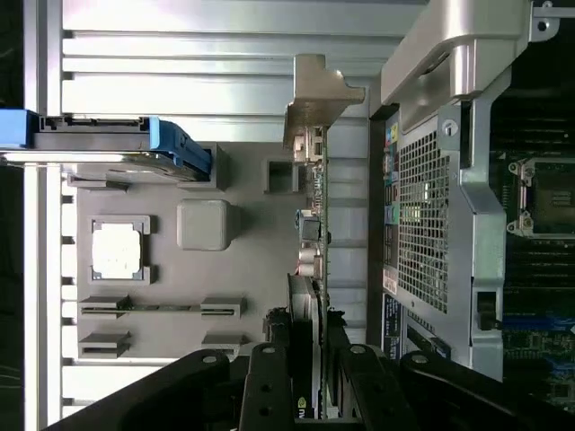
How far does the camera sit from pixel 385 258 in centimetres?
32.2

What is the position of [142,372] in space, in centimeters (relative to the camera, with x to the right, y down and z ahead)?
(-14.3, 15.1, 34.7)

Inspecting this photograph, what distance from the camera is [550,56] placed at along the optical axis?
0.24 meters

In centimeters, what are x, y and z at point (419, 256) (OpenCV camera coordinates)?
(9.3, 2.6, 24.8)

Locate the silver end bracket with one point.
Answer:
(314, 100)

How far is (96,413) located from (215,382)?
0.03 m

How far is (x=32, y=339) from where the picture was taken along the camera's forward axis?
1.131 ft

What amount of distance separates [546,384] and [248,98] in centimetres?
39.3

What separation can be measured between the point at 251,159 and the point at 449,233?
0.645 ft

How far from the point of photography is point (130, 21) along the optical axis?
341 millimetres

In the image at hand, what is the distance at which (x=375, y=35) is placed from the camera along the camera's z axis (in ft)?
1.11

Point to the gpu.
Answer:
(314,243)

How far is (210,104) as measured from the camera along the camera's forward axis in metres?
0.34

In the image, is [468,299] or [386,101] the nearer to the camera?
[468,299]

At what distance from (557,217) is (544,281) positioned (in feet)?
0.20

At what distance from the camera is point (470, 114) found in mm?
192

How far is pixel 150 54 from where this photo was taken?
0.34m

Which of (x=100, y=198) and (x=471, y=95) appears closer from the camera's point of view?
(x=471, y=95)

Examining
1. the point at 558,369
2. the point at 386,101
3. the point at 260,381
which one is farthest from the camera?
the point at 558,369
